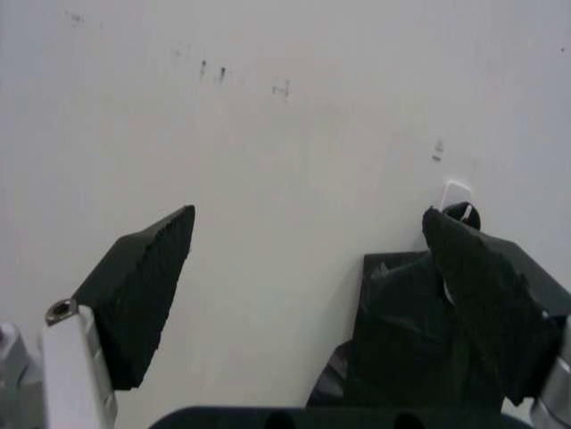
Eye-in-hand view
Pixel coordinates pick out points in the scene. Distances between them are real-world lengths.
[INFO] pixel x=227, y=22–pixel x=93, y=133 distance: 23.5 cm.
[INFO] pixel x=407, y=271 z-depth: 46.1 cm.
[INFO] pixel x=351, y=29 depth estimate: 46.0 cm.
[INFO] depth reading for pixel x=93, y=133: 42.7 cm.
[INFO] pixel x=100, y=151 depth: 43.0 cm.
